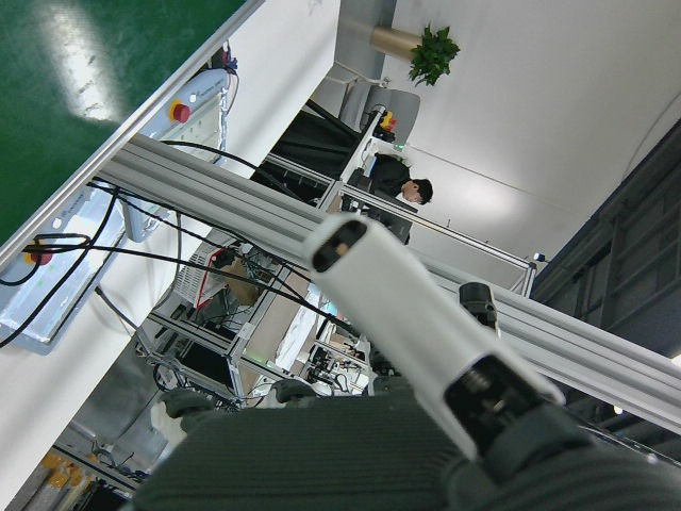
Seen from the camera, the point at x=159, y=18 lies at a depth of three hundred seventy-eight millimetres.
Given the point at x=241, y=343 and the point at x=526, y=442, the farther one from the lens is the point at x=241, y=343.
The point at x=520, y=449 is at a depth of ninety-eight millimetres.
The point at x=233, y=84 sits one thousand eighty-three millimetres from the camera.
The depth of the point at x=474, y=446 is one hundred eight millimetres.
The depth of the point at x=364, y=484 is one hundred forty-six millimetres.
